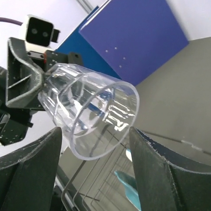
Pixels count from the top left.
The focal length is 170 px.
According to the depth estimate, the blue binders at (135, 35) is 62.1 centimetres from the camera.
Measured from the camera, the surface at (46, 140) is 10.5 centimetres away.
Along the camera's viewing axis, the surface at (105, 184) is 52.8 centimetres out.
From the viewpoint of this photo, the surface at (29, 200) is 7.6 centimetres away.
